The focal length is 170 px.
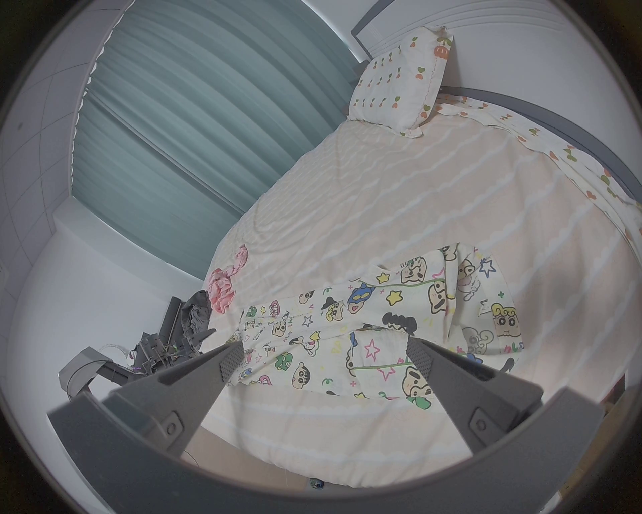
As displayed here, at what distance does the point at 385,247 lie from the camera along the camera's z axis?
31.0cm

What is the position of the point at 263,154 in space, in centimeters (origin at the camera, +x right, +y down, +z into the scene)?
(-47.8, -86.8, 129.4)

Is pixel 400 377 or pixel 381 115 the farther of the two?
pixel 381 115

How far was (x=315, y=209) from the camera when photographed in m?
0.562

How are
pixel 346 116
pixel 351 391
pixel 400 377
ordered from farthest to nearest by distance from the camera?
pixel 346 116 → pixel 351 391 → pixel 400 377

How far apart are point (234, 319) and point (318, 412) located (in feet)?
1.532

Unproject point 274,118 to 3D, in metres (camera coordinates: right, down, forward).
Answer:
(-0.354, -1.072, 1.091)

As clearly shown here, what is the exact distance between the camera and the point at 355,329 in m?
0.243

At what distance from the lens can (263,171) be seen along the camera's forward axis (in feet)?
4.613

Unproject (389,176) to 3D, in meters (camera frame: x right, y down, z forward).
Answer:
(0.175, -0.205, 0.396)

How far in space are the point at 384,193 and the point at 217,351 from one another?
417 mm

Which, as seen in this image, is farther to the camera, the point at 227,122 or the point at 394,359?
the point at 227,122

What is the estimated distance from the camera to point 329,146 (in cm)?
83.5

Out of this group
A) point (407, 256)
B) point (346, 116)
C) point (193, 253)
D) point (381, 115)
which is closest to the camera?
point (407, 256)

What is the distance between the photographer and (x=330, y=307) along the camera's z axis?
0.964 ft

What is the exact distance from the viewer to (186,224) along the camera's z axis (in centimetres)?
169.5

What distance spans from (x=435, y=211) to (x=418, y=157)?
0.200 metres

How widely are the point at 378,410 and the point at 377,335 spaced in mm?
109

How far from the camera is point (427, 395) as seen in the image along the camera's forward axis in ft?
0.425

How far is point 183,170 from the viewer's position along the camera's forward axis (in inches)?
49.69

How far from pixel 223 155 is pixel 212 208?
1.952 feet

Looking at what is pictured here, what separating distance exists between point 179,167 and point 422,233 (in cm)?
195.2

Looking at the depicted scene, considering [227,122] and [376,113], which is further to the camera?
[227,122]
